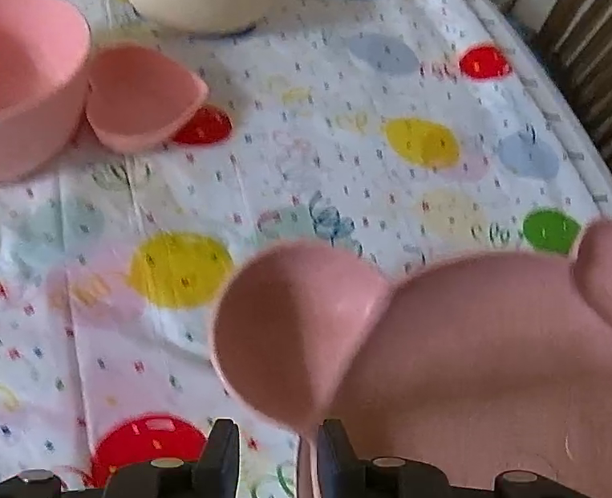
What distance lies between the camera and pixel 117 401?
0.772ft

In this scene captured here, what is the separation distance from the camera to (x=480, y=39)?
17.56 inches

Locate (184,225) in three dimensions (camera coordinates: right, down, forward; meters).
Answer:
(-0.060, -0.012, 0.293)

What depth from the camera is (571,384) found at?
26.5 cm

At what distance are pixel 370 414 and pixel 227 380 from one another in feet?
0.211

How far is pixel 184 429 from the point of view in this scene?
0.776ft

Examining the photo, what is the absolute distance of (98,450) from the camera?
22.2cm

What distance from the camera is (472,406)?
0.248 m

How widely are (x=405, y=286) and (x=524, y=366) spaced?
0.077 metres

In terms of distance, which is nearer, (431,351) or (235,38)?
(431,351)

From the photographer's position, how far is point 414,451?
0.231 meters

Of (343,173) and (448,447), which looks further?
(343,173)

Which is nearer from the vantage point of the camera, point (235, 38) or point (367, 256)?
point (367, 256)

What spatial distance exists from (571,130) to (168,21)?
0.307 meters

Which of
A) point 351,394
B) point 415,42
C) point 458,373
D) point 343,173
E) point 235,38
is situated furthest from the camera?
point 415,42

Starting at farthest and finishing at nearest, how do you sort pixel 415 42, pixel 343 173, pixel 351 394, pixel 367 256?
1. pixel 415 42
2. pixel 343 173
3. pixel 367 256
4. pixel 351 394

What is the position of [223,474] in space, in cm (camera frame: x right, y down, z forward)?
(-1.5, 4.0, 10.1)

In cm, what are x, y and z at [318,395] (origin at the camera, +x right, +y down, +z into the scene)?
(0.5, 5.4, 21.6)

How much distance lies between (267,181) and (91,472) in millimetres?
177

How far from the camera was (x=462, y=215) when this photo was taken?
0.348m

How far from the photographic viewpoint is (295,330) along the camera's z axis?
0.732 feet

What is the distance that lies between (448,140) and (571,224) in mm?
97

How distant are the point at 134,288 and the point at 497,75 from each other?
0.313 meters
